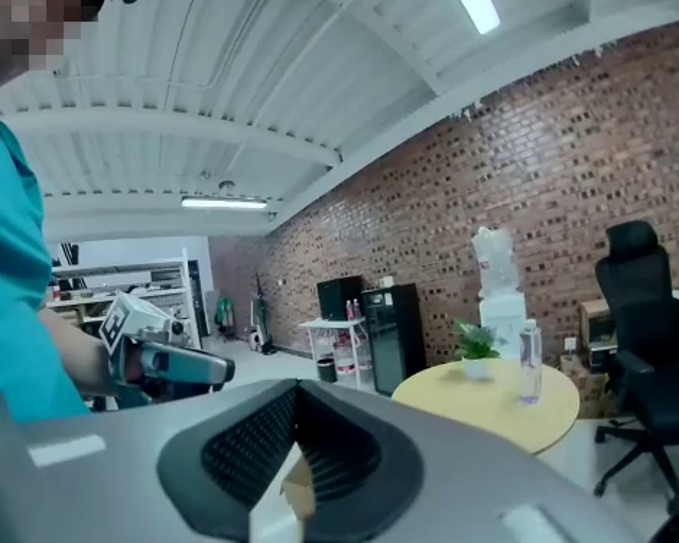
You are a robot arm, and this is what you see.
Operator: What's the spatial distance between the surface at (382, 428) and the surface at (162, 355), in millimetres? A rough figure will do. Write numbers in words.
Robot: Two hundred millimetres.
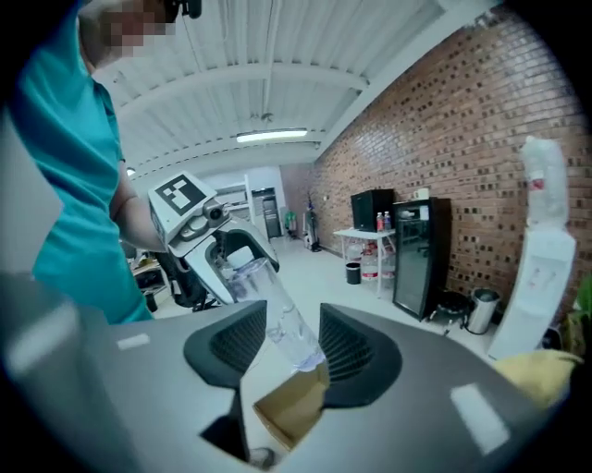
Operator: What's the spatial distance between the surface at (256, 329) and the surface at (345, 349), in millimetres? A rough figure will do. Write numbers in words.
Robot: Sixty-four millimetres.
